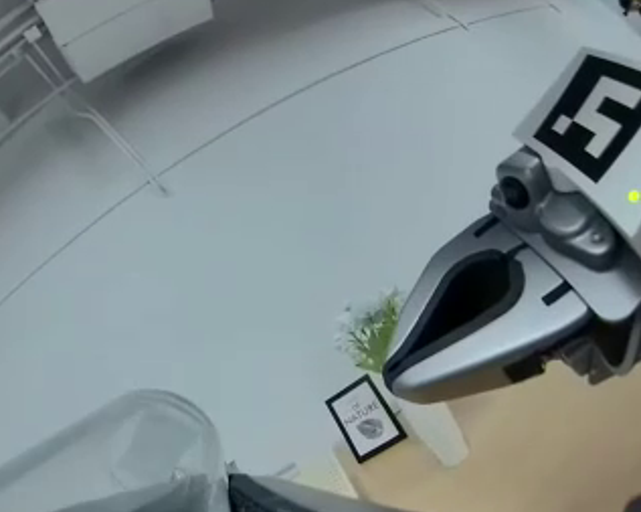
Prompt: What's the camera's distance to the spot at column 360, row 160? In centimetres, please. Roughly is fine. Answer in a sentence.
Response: Along the camera's viewing axis, the spot at column 360, row 160 is 144 cm out.

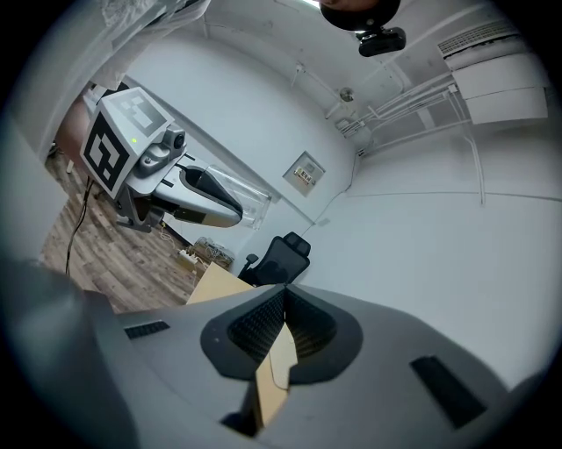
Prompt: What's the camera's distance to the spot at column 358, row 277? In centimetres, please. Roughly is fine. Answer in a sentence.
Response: Along the camera's viewing axis, the spot at column 358, row 277 is 98 cm out.

